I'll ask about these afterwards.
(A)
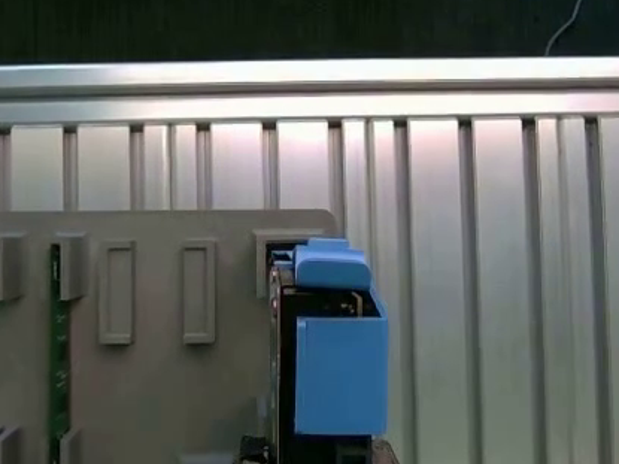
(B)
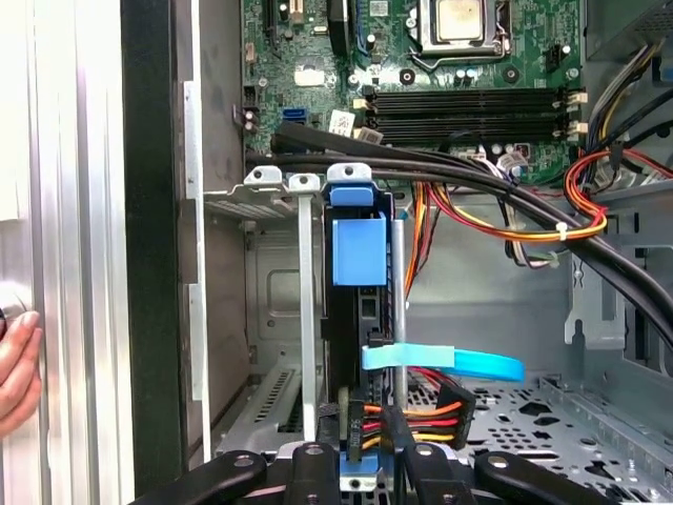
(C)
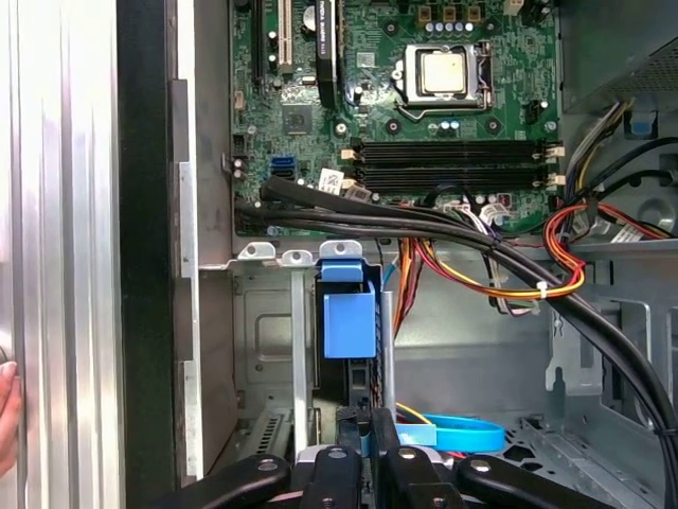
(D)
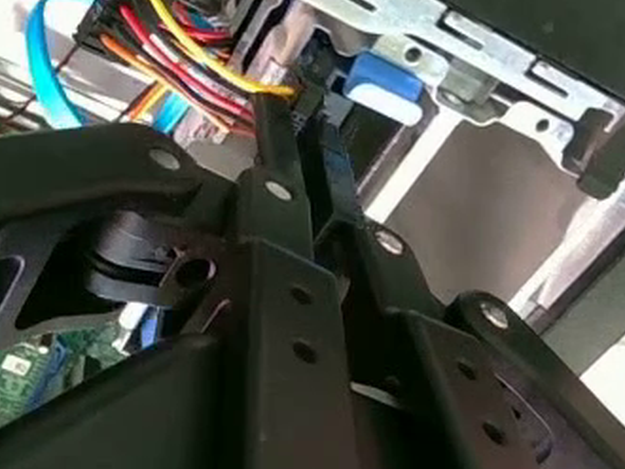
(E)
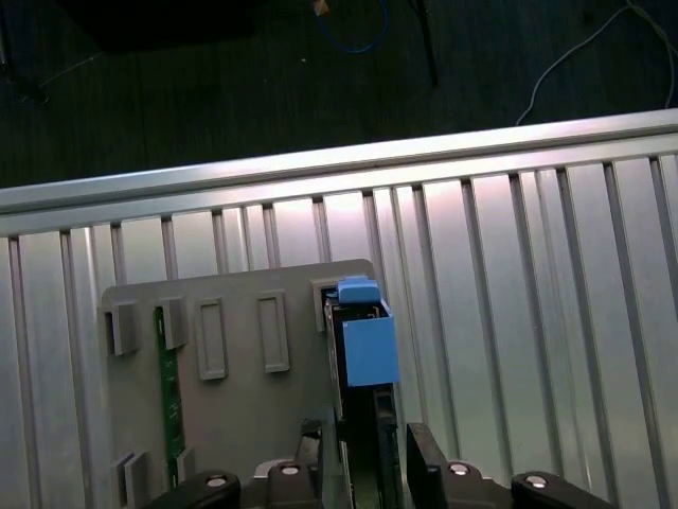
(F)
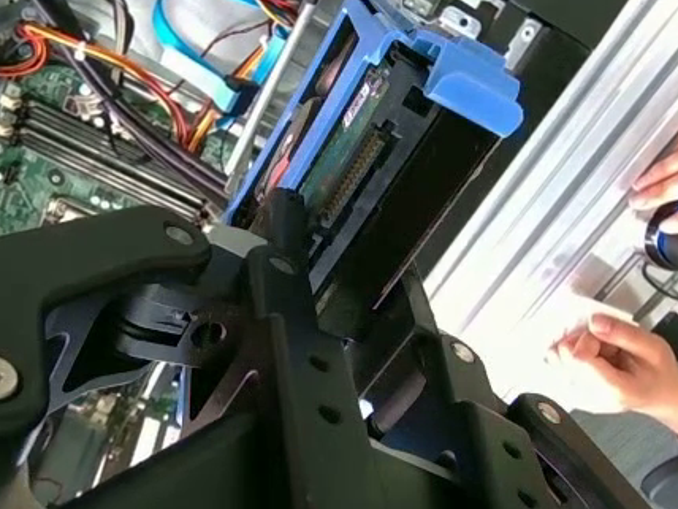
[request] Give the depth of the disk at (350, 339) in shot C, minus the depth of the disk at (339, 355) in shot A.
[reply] 4.5 cm
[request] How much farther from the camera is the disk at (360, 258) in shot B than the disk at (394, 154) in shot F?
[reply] 3.3 cm
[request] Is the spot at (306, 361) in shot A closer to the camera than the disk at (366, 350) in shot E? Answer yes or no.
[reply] Yes
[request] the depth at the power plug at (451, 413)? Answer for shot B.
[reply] 16.9 cm
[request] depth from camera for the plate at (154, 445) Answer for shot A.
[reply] 33.9 cm
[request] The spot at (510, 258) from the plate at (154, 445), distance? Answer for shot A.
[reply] 23.8 cm
